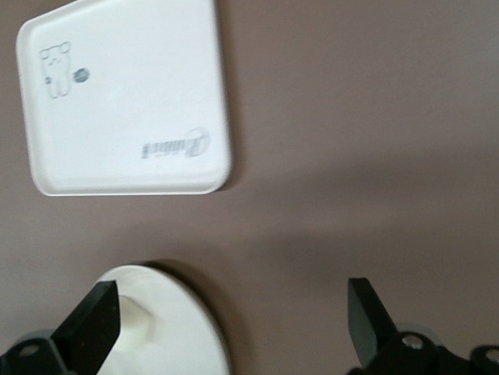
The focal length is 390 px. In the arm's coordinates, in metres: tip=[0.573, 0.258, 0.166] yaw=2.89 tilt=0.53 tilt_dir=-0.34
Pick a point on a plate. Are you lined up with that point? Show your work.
Plate: pixel (177, 344)
Going straight down, the gripper lands at: (353, 202)
Offset right in the picture ~ -0.184 m
Offset up in the picture ~ -0.167 m
Picture right, in the arm's axes = (cos(yaw), sin(yaw)) = (cos(2.89), sin(2.89)) = (-0.969, 0.249)
Picture up, in the arm's axes = (-sin(yaw), cos(yaw)) = (-0.249, -0.969)
Move = offset right * picture right + offset up * picture up = -0.184 * (-0.969, 0.249) + (-0.167) * (-0.249, -0.969) = (0.220, 0.116) m
Target = tip + move = (0.573, 0.258) + (0.220, 0.116) = (0.793, 0.374) m
Length of the move = sqrt(0.220**2 + 0.116**2) = 0.249 m
Lined up (within 0.02 m)? 0.249 >= 0.02, so no
